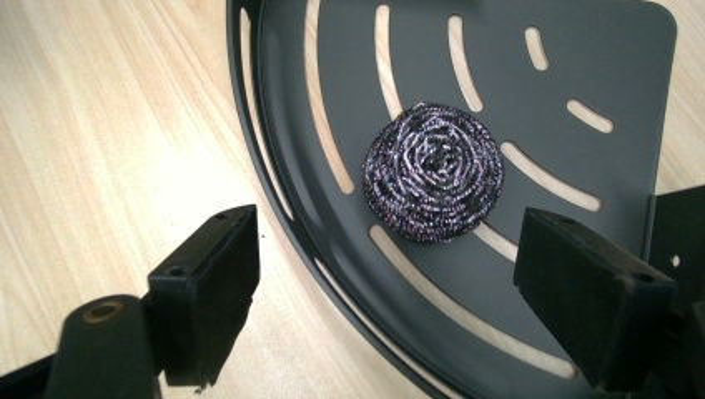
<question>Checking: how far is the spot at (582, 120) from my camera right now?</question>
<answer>~0.185m</answer>
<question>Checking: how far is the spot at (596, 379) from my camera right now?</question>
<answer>~0.069m</answer>
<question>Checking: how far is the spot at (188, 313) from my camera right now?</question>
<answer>~0.064m</answer>
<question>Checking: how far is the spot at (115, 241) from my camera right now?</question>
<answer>~0.201m</answer>
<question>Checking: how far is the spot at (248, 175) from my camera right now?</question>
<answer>~0.199m</answer>
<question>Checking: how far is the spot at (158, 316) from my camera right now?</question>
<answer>~0.064m</answer>
